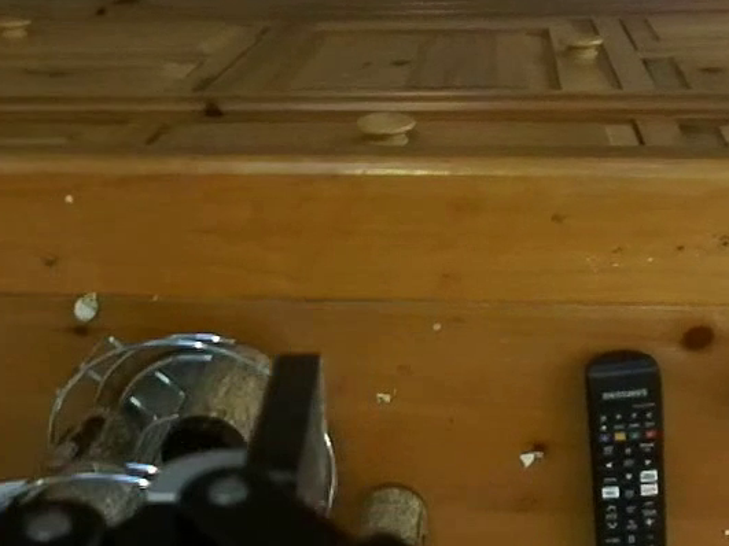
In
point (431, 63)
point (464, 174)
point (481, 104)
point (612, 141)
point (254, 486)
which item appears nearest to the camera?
point (254, 486)

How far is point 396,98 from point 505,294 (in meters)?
0.31

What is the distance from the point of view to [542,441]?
2.025 ft

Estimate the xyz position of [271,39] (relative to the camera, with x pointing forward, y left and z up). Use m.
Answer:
(1.124, 0.103, 0.261)

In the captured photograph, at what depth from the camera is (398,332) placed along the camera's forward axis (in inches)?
23.59

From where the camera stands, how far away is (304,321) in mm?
604

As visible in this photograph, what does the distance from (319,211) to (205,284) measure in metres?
0.09

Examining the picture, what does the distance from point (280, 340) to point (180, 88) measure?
0.39 m

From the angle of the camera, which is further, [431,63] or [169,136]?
[431,63]

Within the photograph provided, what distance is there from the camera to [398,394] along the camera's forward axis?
0.62 m

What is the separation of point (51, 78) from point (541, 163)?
22.76 inches

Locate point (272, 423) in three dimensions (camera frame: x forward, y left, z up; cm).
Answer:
(13.6, 1.2, -2.0)

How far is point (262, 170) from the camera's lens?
571 mm

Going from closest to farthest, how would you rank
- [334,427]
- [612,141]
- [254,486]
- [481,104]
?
1. [254,486]
2. [334,427]
3. [612,141]
4. [481,104]

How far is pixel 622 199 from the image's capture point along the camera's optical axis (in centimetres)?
54.9

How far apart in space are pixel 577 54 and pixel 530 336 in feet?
1.61

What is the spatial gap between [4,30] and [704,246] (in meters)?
0.91

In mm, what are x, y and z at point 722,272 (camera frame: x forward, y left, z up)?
(559, -202, 0)

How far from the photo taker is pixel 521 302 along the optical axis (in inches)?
22.89

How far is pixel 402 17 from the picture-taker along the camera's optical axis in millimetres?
1231

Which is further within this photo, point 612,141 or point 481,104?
point 481,104

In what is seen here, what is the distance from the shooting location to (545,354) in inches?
23.37

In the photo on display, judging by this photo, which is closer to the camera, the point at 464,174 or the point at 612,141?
the point at 464,174
